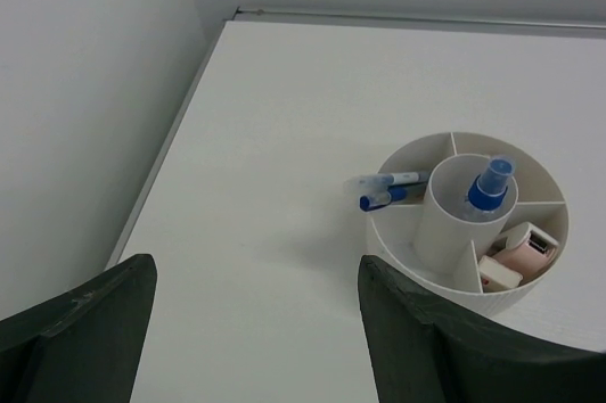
How wide does the hand have to open to take the blue cap at (488, 191)?
a. 40 mm
b. 20 mm
Answer: b
how long is the blue cap at (488, 191) actually, not in the image
a. 40 mm
b. 58 mm
c. 28 mm
Answer: a
Not the pixel distance, the real one: how far is the small white eraser at (498, 277) from the blue cap at (488, 191)?
a. 67 mm
b. 136 mm
Answer: a
